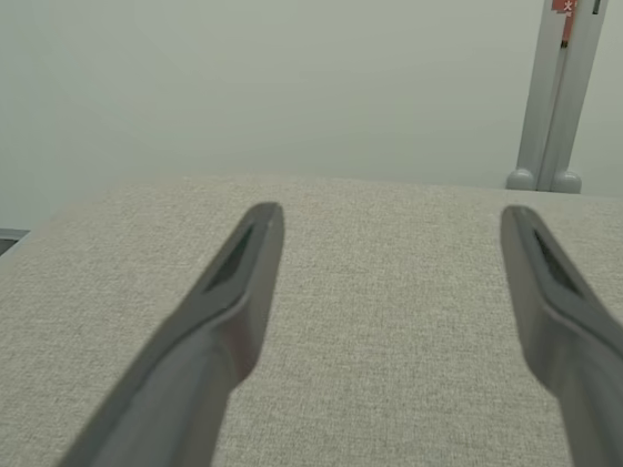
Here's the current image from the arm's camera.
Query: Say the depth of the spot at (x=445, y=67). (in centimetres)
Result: Around 70.9 cm.
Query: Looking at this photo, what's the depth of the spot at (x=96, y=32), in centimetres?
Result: Approximately 76.3 cm.
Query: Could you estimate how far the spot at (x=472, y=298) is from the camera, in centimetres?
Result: The depth is 31.3 cm.
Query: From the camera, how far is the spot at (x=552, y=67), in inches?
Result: 27.0 in.
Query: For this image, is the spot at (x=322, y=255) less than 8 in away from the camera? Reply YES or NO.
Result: NO
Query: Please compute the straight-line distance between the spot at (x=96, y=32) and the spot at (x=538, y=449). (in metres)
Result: That's roughly 0.760 m.
